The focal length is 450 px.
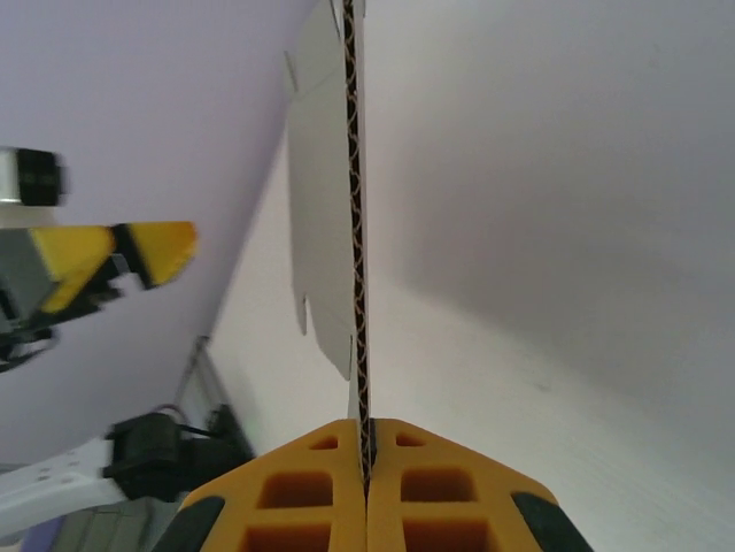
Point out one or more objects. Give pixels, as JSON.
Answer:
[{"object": "sheet", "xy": [358, 230]}]

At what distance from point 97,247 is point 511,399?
27.2 cm

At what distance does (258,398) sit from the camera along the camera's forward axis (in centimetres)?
56.8

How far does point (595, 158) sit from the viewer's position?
0.282 metres

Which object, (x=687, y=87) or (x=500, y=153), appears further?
(x=500, y=153)

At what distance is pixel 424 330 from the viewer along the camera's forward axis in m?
0.364

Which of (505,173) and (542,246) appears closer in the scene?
(542,246)

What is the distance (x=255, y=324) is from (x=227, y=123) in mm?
310

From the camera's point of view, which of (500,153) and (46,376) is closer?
(500,153)

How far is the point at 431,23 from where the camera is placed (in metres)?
0.473

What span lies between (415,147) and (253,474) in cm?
40.6

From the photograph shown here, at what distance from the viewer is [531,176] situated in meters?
0.318

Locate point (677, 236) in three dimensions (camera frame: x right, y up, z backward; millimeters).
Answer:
(161, 20, -233)

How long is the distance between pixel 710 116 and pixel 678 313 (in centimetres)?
10.6

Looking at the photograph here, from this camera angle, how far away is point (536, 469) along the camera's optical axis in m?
0.260

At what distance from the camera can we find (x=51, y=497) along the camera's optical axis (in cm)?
44.5

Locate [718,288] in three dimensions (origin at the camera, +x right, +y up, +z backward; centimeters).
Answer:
(16.7, -0.6, -21.3)

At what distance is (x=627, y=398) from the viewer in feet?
0.763
